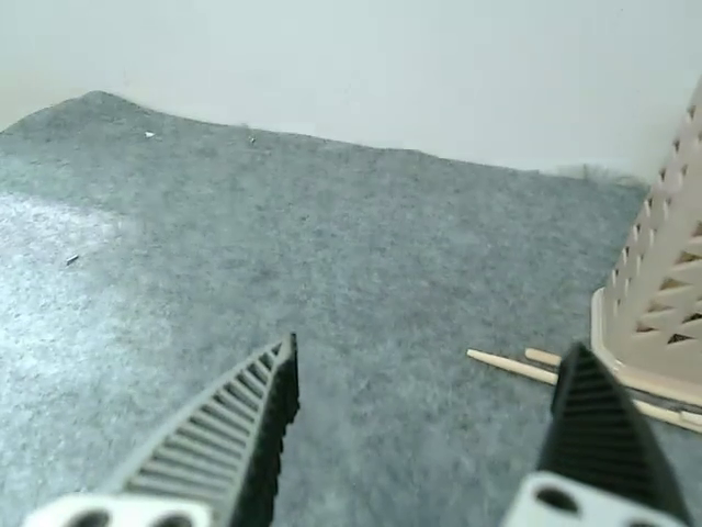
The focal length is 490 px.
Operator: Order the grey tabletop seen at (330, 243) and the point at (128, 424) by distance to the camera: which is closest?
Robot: The point at (128, 424).
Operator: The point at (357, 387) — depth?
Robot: 22.7 centimetres.
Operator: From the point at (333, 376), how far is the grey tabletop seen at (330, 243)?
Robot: 9.1 centimetres.
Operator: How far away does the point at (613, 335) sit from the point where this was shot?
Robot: 23.4 centimetres.
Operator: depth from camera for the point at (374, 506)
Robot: 19.1 centimetres.
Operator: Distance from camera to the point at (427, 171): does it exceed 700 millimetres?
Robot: No.
